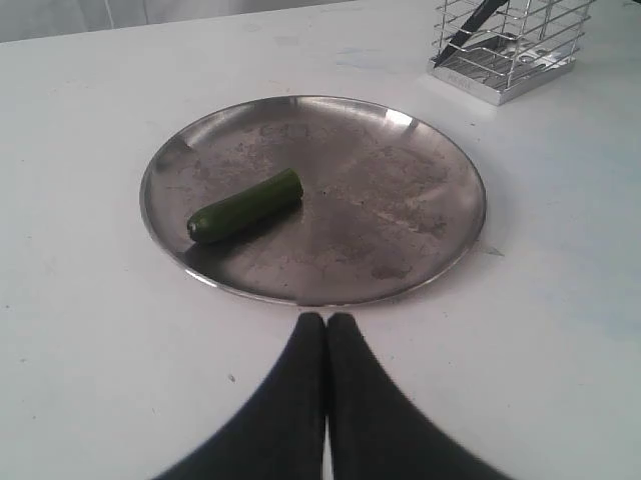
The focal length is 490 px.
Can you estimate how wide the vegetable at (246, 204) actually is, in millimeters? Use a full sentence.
The width across the vegetable at (246, 204) works out to 25mm.
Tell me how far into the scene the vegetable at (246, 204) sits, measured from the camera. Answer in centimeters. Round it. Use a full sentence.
Seen from the camera, the vegetable at (246, 204) lies at a depth of 34cm.
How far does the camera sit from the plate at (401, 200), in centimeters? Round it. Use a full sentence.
The camera sees the plate at (401, 200) at a depth of 38cm.
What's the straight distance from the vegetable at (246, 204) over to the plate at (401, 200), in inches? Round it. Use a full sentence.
From the vegetable at (246, 204) to the plate at (401, 200) it is 5in.
